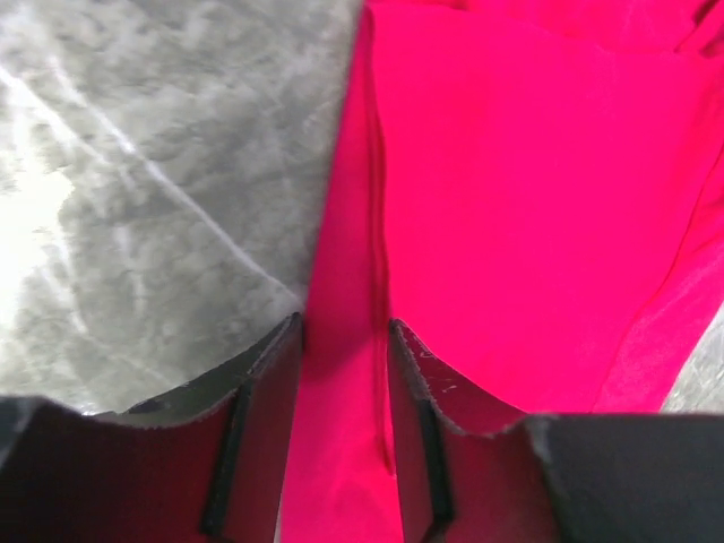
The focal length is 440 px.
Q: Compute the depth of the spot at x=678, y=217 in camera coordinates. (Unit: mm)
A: Depth: 212 mm.
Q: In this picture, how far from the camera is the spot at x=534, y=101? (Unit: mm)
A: The depth is 165 mm.
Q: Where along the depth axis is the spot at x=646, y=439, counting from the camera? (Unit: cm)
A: Approximately 3.2 cm.
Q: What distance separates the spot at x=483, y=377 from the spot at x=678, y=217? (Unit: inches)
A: Somewhere around 4.9 in.
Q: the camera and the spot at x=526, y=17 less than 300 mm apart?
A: yes
